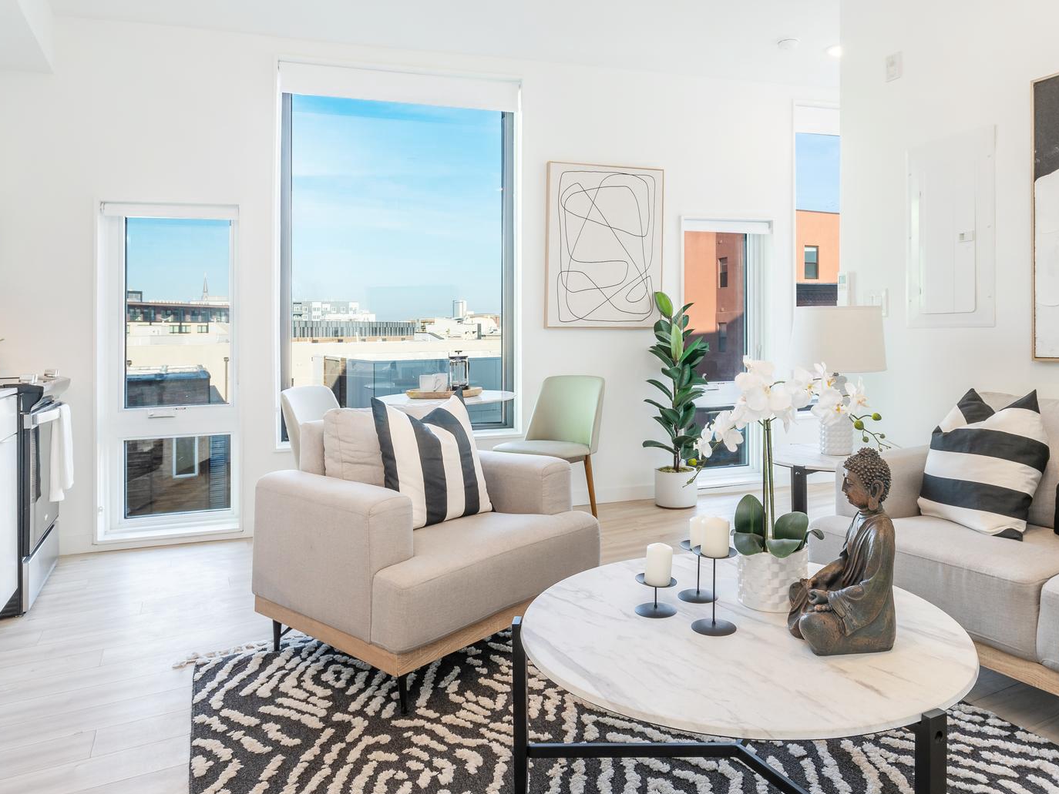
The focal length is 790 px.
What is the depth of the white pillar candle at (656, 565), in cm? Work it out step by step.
Endpoints: (658, 542), (658, 587)
True size ~ 10.8 cm
Apparent size = 587 - 542 = 45 px
Depth = focal length * true size / apparent size = 790 * 10.8 / 45 = 189.6 cm
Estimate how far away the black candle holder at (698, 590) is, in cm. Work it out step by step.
Endpoints: (689, 539), (685, 602)
True size ~ 15.6 cm
Apparent size = sqrt((689 - 685)**2 + (602 - 539)**2) = 63 px
Depth = focal length * true size / apparent size = 790 * 15.6 / 63 = 195.6 cm
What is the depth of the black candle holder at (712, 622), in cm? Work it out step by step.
Endpoints: (711, 568), (735, 631)
True size ~ 15.2 cm
Apparent size = sqrt((735 - 711)**2 + (631 - 568)**2) = 67 px
Depth = focal length * true size / apparent size = 790 * 15.2 / 67 = 179.2 cm
